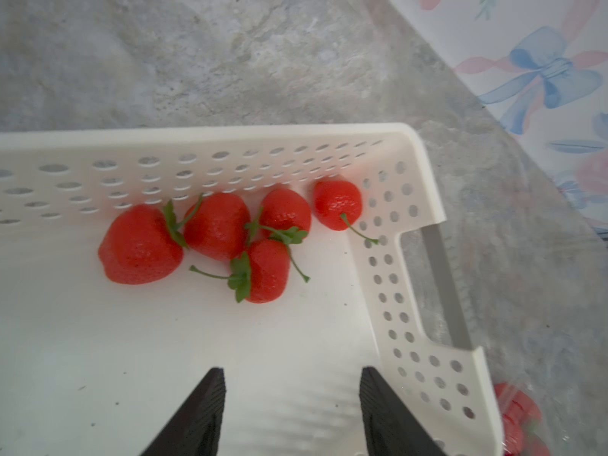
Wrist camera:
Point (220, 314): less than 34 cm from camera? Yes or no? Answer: yes
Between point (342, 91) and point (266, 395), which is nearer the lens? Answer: point (266, 395)
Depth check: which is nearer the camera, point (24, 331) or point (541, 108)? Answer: point (24, 331)
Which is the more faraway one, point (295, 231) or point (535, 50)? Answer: point (535, 50)
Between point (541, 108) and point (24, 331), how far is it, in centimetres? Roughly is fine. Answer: 67
